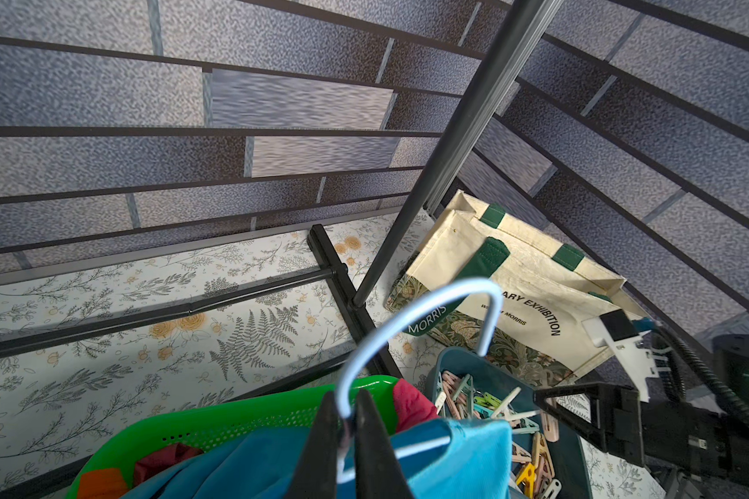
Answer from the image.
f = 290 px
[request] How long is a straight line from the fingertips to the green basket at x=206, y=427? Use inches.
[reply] The fingertips are 11.6 in from the green basket.
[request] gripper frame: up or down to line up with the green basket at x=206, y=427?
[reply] Move the gripper down.
